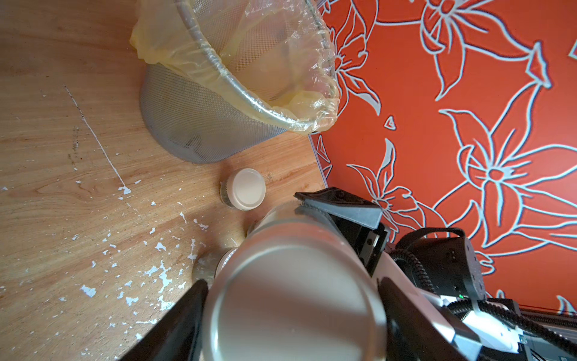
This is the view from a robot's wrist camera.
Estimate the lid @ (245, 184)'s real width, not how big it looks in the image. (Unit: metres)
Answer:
Looks like 0.082 m.
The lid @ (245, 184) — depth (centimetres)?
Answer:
41.6 cm.
